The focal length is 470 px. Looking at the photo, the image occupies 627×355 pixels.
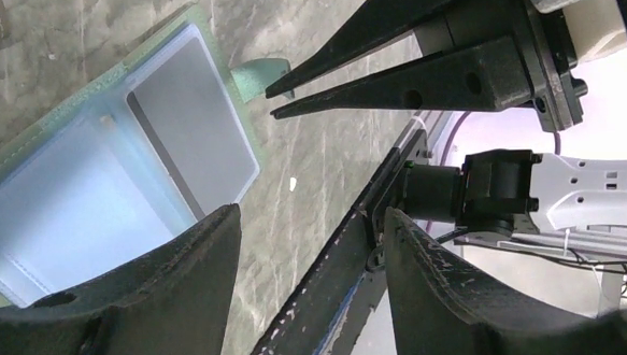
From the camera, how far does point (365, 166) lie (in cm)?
44.7

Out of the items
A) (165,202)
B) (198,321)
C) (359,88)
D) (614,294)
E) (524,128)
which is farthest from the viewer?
(614,294)

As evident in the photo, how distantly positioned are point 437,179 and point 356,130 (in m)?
0.12

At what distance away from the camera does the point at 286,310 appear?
0.34 m

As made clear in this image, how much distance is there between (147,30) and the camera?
20.9cm

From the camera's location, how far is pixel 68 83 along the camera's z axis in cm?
17.9

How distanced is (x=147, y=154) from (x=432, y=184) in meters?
0.35

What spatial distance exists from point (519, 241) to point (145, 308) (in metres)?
0.81

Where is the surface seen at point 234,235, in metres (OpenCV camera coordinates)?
(-0.024, 0.017, 0.143)

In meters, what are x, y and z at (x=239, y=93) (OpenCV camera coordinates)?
(-0.042, -0.048, 0.264)

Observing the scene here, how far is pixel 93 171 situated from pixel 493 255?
1032mm

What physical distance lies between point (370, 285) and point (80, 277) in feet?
1.06

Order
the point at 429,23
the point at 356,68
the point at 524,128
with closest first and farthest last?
the point at 429,23 → the point at 356,68 → the point at 524,128

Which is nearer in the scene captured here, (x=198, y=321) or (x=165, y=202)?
(x=198, y=321)

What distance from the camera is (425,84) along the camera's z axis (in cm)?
16.3

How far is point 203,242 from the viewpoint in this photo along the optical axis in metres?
0.11

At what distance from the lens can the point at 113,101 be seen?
0.614 feet

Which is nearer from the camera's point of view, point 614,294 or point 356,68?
point 356,68

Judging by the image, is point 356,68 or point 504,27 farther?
point 356,68

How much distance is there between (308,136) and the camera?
344 millimetres

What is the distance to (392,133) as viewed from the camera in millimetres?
508

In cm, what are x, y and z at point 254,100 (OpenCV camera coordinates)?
(-3.6, -4.7, 28.4)
